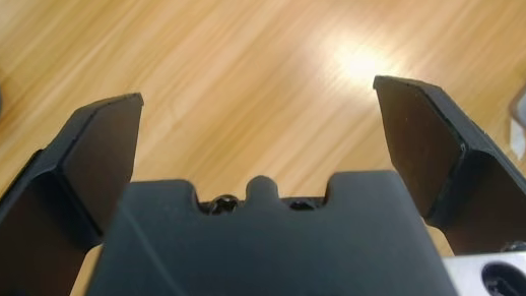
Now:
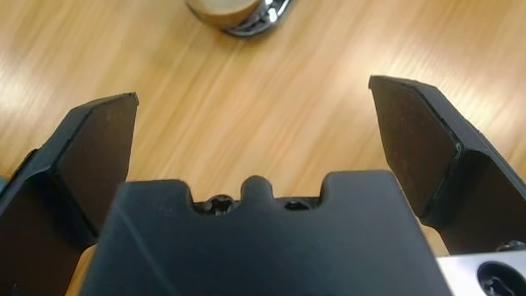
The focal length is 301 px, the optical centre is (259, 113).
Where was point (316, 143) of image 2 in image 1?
[250, 43]
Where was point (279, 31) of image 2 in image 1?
out of view
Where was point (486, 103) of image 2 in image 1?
[390, 38]
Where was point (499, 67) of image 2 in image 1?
[407, 12]
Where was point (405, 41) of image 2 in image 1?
out of view
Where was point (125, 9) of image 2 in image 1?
out of view
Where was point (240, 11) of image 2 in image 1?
out of view
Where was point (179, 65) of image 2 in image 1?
out of view
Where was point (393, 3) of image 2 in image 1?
out of view
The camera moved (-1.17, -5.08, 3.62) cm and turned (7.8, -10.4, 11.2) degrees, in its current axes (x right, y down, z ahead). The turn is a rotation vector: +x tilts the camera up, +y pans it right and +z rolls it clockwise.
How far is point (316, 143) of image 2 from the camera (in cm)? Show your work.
In image 1: (250, 43)
Lens distortion: small
Without the rotation = (250, 43) rotated by (-7.8, 10.4, -11.2) degrees = (295, 82)
Disparity in y = 82 - 143 = -61 px
Pixels from centre = 82 - 113 = -31 px
Depth = (focal length * move down - pixels from centre * move ahead) / disparity = (301 * (-5.08) - (-31) * 3.62) / (-61) = (-1529.08 - (-112.22)) / (-61) = -1416.86 / (-61) = 23.2 cm
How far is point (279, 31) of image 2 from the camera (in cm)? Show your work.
In image 1: out of view, so can't triangulate
Depth by eye: about 24.5 cm
